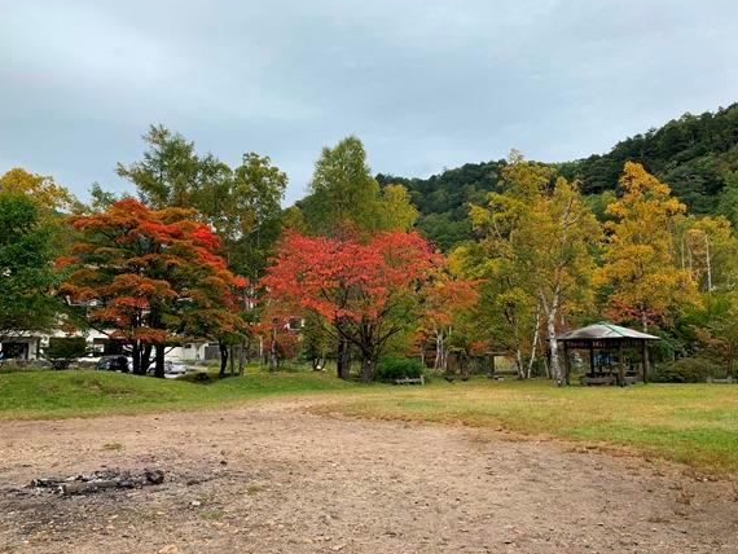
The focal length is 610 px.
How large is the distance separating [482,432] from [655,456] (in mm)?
2963

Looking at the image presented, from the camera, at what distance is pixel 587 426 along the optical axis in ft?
34.6

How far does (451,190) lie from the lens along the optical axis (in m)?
72.0

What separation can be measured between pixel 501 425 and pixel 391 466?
14.0ft

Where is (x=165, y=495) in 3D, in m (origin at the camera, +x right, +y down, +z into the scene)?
(-1.88, 2.01, 5.72)

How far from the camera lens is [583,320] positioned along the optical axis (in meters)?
30.4

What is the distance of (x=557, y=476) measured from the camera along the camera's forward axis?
6604 mm

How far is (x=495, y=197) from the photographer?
27054 mm

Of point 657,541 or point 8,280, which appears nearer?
point 657,541

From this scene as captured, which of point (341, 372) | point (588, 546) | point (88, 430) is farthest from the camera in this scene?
point (341, 372)

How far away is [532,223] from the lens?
2444 cm

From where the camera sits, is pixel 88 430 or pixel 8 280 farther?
pixel 8 280

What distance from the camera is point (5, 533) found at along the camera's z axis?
455cm

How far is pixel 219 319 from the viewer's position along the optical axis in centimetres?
2267

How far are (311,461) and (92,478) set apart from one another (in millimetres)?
2443

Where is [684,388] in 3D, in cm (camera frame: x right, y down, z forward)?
(1031, 366, 1982)

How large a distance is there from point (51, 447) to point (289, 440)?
3299mm

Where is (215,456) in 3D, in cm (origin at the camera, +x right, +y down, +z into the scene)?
(-194, 227, 784)

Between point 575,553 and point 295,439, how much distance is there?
5.96 m

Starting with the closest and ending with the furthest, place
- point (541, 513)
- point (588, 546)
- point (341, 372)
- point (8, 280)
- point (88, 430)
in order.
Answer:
1. point (588, 546)
2. point (541, 513)
3. point (88, 430)
4. point (8, 280)
5. point (341, 372)

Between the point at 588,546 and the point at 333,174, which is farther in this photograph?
the point at 333,174

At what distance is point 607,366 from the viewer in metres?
28.1

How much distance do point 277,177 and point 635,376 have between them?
17.4 metres
